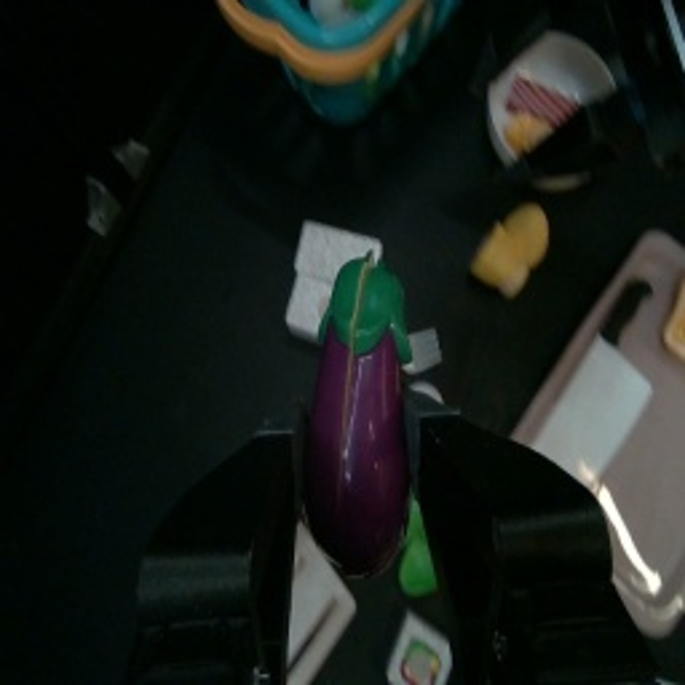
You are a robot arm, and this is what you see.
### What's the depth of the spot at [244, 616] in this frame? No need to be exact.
About 7 centimeters from the camera.

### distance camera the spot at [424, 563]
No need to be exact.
I'd estimate 31 centimeters.

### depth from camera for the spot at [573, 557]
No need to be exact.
The depth is 7 centimeters.

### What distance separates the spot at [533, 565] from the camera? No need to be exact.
The camera is 7 centimeters from the spot at [533, 565].

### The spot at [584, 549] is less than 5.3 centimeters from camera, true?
No.

